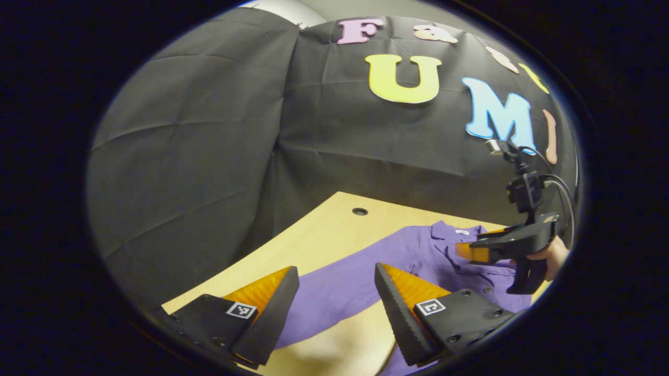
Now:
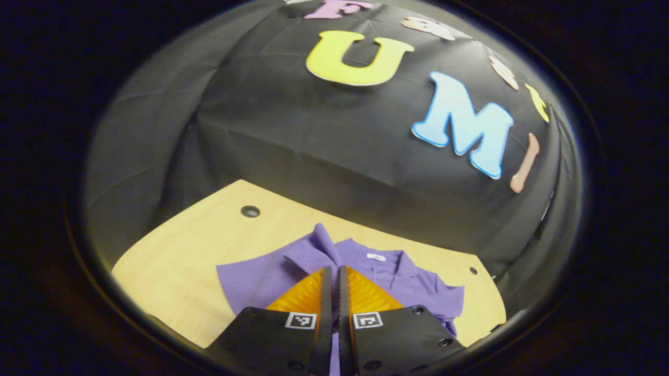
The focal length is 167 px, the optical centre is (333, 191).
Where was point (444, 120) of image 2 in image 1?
[485, 117]
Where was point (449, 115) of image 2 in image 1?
[487, 112]
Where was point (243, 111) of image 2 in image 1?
[328, 134]
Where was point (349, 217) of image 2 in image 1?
[435, 209]
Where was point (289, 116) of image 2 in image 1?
[372, 134]
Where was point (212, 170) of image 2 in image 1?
[304, 188]
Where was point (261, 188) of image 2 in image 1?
[356, 195]
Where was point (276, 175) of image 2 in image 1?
[371, 182]
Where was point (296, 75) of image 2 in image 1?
[365, 99]
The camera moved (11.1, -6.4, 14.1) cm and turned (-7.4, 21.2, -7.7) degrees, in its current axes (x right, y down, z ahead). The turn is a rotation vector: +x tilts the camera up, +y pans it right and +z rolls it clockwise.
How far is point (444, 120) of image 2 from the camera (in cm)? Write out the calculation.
Match in image 1: (485, 117)
Lens distortion: too large to triangulate
Depth by eye ≈ 40.1 cm
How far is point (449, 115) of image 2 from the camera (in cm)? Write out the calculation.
Match in image 1: (487, 112)
Lens distortion: too large to triangulate
Depth by eye ≈ 38.9 cm
